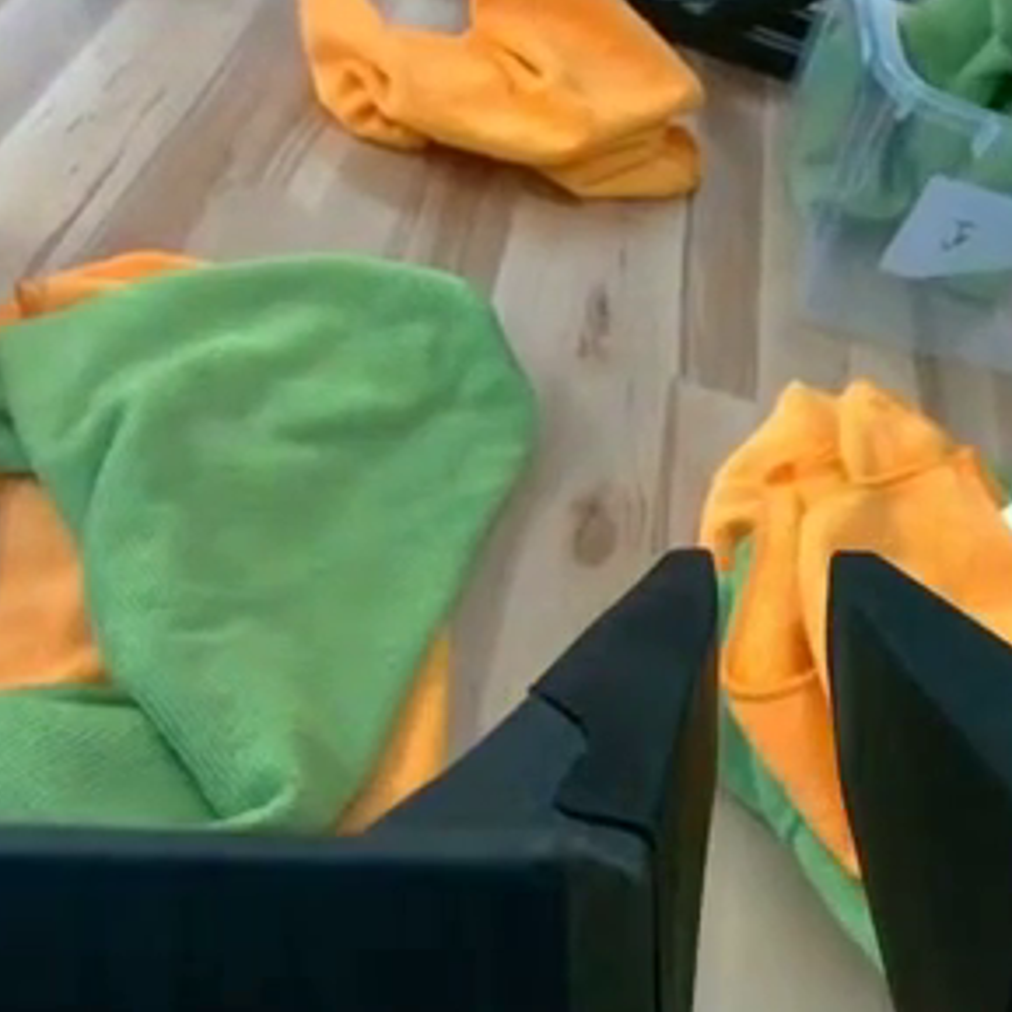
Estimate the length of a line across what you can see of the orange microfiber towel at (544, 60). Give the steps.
Physical span ≈ 16.1 cm
Edges: (367, 138), (640, 19)
Span in the image = √((640 − 367)² + (138 − 19)²) = 298 px
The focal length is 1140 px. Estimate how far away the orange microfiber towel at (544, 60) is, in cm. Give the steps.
Depth = focal length × physical span ÷ span in the image = 1140 × 16.1 ÷ 298 = 61.6 cm
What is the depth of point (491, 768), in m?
0.06
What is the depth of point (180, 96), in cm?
55.1
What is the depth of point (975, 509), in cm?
43.9
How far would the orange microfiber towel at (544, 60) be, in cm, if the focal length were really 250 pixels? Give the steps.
Depth = focal length × physical span ÷ span in the image = 250 × 16.1 ÷ 298 = 13.5 cm
